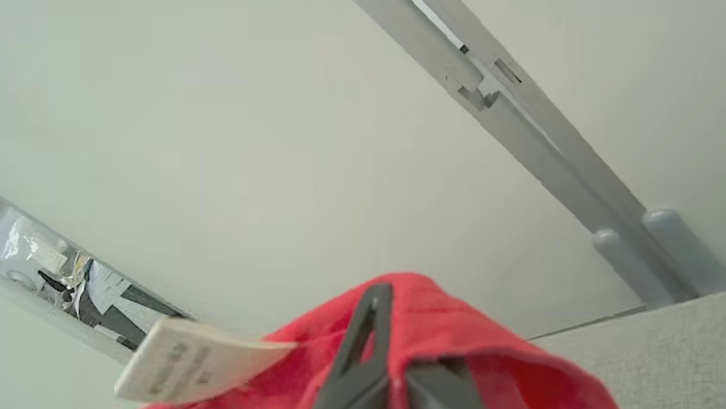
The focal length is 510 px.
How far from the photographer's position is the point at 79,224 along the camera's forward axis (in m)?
1.132

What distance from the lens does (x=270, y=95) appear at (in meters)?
0.698

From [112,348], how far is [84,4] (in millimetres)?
666

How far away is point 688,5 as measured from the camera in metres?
0.448

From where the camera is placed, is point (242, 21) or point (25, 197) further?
point (25, 197)

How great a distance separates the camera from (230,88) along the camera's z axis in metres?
0.717

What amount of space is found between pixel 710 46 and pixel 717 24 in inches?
0.78

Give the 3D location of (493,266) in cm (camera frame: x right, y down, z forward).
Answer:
(19.6, 9.4, 76.1)

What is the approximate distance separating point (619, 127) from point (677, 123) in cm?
5.4

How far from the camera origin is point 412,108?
0.630 m

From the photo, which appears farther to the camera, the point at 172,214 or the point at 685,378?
the point at 172,214

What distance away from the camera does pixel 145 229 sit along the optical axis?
41.11 inches

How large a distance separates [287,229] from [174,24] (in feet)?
1.156

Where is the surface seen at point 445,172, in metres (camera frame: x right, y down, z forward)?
(0.108, -0.041, 0.673)

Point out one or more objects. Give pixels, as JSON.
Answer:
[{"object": "tag", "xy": [189, 360]}]

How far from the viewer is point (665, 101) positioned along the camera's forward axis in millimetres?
508

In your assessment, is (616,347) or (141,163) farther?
(141,163)

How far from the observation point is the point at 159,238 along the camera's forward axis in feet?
3.452
